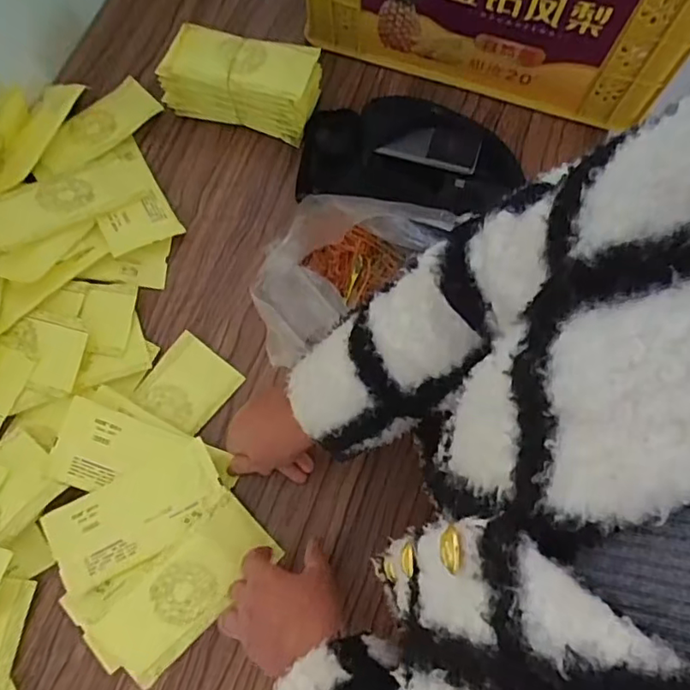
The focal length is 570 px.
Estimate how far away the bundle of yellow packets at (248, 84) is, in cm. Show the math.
Endpoints: (160, 61), (316, 103)
Physical span ≈ 19.7 cm
Apparent span = √((316 − 160)² + (103 − 61)²) = 162 px
Depth = focal length × physical span ÷ apparent span = 570 × 19.7 ÷ 162 = 69.3 cm
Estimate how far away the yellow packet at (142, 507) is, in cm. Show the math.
Endpoints: (54, 559), (217, 474)
Physical span ≈ 18.2 cm
Apparent span = √((217 − 54)² + (559 − 474)²) = 184 px
Depth = focal length × physical span ÷ apparent span = 570 × 18.2 ÷ 184 = 56.4 cm
